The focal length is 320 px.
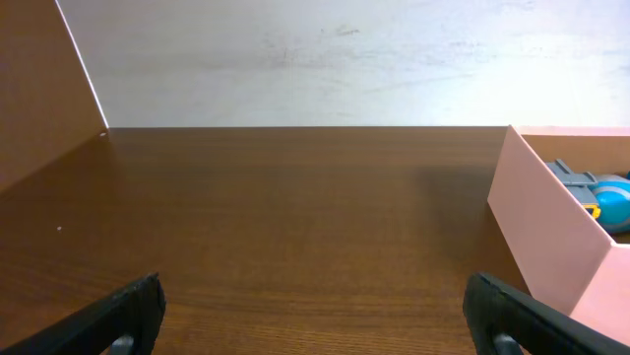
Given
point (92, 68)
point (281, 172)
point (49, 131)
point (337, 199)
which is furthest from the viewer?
point (92, 68)

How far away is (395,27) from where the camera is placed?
518mm

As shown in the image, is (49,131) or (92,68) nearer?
(49,131)

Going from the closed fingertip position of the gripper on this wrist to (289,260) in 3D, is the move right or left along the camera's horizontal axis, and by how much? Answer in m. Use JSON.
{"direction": "left", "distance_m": 0.027}

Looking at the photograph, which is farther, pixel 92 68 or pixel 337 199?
pixel 92 68

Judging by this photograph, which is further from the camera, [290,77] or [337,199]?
[290,77]

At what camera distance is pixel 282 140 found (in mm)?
585

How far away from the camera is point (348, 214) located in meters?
0.391

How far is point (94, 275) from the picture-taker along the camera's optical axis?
0.330 m

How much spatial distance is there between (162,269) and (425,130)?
475 mm

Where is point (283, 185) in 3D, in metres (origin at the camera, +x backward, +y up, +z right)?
(-0.455, -0.011, -0.047)

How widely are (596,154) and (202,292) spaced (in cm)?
44.2

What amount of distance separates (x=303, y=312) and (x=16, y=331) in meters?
0.253

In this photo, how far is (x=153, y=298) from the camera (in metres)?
0.090

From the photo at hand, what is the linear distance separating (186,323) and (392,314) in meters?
0.178

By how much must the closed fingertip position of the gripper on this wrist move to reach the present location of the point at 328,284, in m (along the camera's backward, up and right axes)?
(-0.209, -0.067, 0.012)

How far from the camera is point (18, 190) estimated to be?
487 mm

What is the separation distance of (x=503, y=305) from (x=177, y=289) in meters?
0.304

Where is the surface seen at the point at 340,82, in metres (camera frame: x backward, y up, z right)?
(-0.577, 0.173, 0.043)

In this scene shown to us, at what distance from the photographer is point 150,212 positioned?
1.377 ft

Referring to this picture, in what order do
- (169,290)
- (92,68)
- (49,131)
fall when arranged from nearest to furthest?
1. (169,290)
2. (49,131)
3. (92,68)

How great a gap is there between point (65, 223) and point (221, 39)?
0.375 meters

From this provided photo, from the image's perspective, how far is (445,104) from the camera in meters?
0.574

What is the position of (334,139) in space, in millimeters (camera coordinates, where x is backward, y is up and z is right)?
(-572, 69, 32)

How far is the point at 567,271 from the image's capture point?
23.6 cm

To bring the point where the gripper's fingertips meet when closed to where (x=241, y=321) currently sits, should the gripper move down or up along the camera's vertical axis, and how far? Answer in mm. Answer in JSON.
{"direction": "down", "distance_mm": 90}

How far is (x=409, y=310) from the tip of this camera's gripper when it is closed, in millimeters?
213
